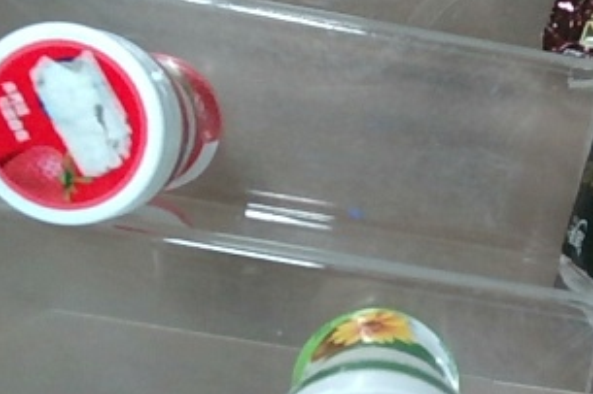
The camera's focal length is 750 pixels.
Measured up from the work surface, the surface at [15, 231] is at 14 centimetres.
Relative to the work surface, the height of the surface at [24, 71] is 17 centimetres.
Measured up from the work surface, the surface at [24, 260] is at 14 centimetres.
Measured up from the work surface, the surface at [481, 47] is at 0 centimetres.
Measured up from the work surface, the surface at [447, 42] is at 0 centimetres.
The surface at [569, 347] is 14 centimetres above the work surface.
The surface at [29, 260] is 14 centimetres above the work surface.
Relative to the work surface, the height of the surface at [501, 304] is 14 centimetres.
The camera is 38 centimetres above the work surface.
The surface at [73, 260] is 14 centimetres above the work surface.
